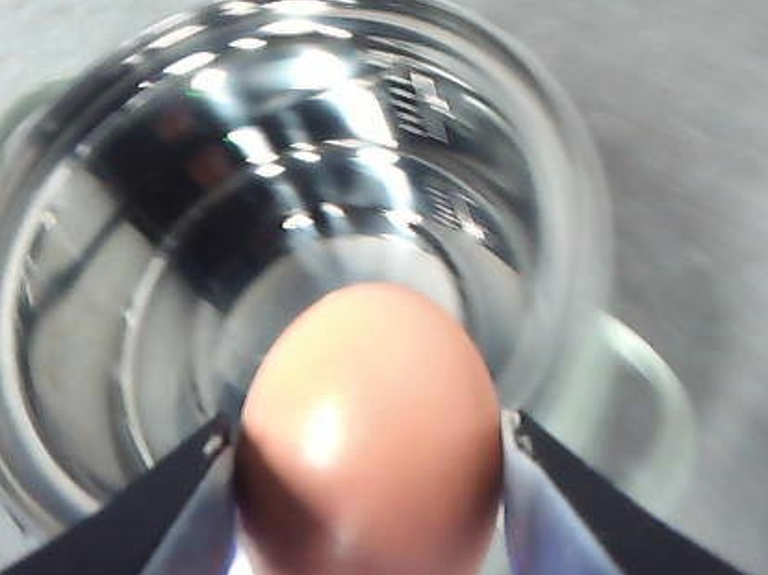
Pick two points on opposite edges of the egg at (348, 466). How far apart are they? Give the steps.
True span: about 3.8 cm
Opposite edges: (238, 466), (501, 466)
Span in pixels = 501 - 238 = 263 px
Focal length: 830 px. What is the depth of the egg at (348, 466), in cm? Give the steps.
Distance from the camera = focal length * true span / span in pixels = 830 * 3.8 / 263 = 12.0 cm
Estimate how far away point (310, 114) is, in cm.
36.8
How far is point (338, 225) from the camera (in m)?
0.42
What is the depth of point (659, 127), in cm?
43.2
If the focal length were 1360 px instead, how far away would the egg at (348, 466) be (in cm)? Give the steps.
Distance from the camera = focal length * true span / span in pixels = 1360 * 3.8 / 263 = 19.7 cm
